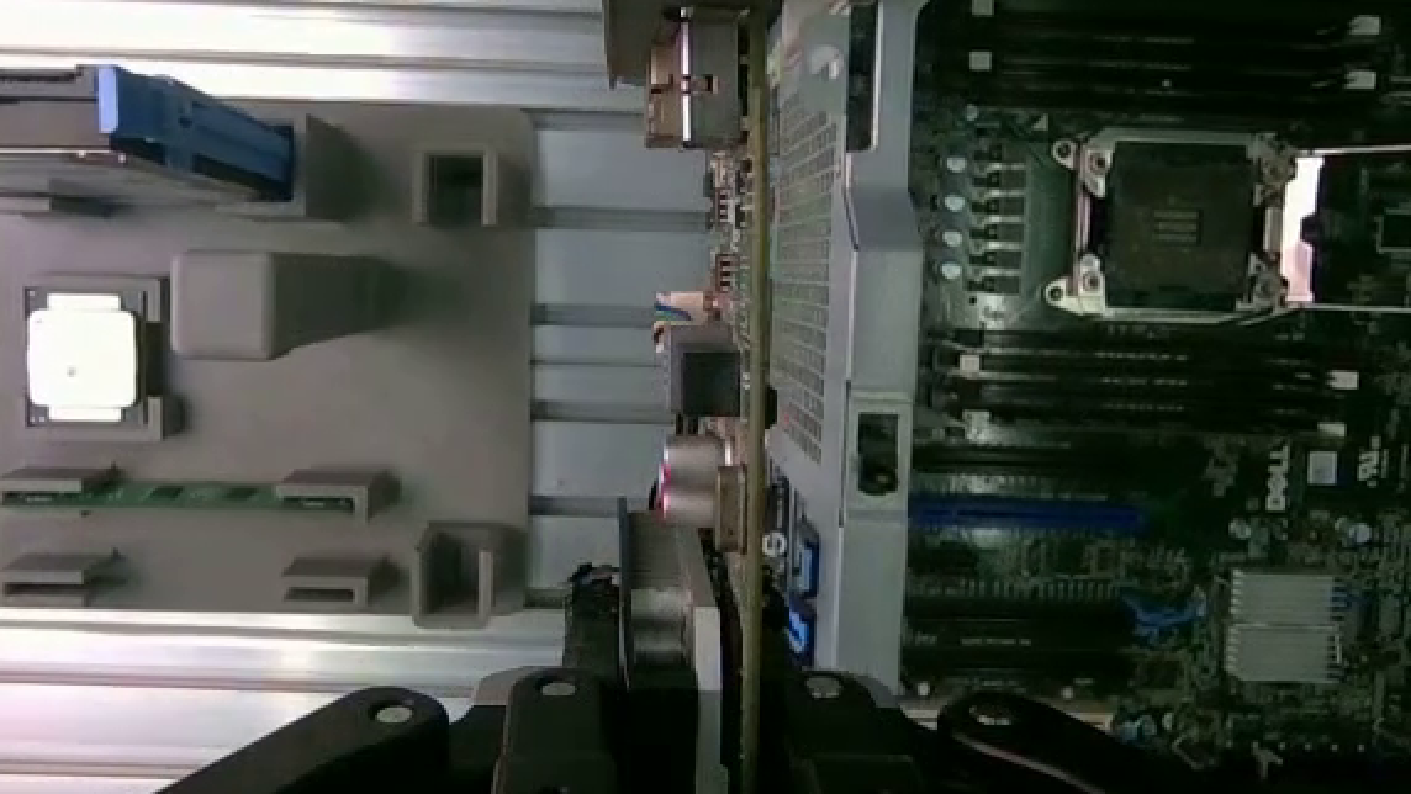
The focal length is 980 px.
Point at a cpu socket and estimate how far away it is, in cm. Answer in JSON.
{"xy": [1177, 205], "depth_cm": 38.0}
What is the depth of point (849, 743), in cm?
9.6
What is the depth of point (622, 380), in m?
0.403
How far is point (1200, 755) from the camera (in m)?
0.392
